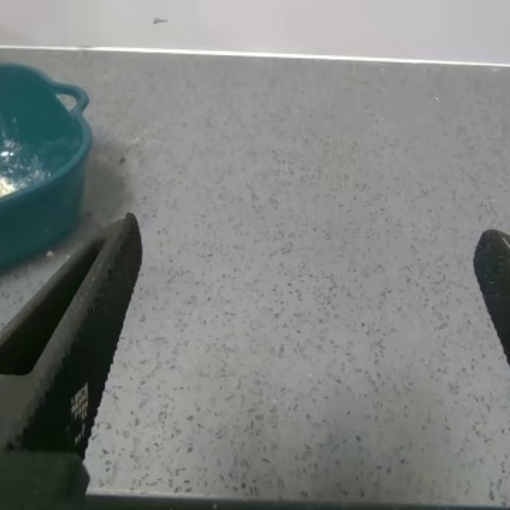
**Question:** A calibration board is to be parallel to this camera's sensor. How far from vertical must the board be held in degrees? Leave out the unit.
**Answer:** 45

